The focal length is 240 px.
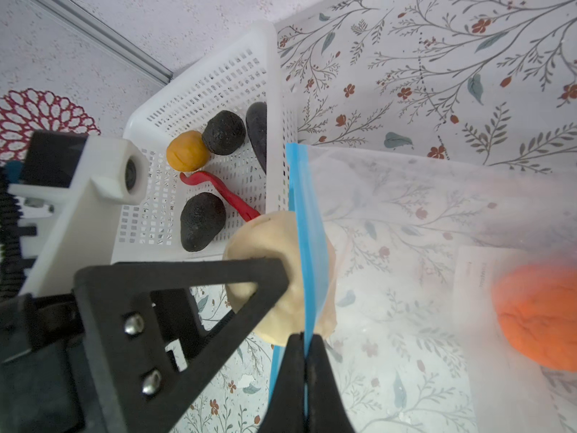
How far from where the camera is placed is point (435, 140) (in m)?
0.24

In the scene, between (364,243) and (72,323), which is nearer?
(72,323)

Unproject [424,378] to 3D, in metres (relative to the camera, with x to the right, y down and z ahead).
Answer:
(0.126, 0.139, 0.215)

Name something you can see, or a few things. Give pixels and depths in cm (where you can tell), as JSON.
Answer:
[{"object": "zipper strip", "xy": [302, 206]}, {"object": "red chilli", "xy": [220, 191], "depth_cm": 39.3}, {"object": "white perforated basket", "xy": [206, 82], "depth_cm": 35.5}, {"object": "yellow-orange potato", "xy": [187, 150], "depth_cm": 41.6}]

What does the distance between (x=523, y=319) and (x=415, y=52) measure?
0.27m

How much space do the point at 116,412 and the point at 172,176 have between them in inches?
18.19

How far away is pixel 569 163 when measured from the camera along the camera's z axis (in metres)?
0.18

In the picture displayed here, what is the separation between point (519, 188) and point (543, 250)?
0.05 m

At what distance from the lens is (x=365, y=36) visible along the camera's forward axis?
0.31 meters

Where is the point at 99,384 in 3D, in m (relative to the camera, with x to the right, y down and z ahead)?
(-0.062, 0.052, 0.086)

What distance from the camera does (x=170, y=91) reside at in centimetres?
37.6

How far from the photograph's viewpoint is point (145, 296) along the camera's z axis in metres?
0.10

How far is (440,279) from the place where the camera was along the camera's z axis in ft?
0.72

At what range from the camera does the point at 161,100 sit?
39.3cm

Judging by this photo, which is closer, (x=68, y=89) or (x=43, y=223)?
(x=43, y=223)

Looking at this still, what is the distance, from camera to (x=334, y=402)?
63 mm

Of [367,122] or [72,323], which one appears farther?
[367,122]

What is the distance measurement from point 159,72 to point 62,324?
2.404 ft
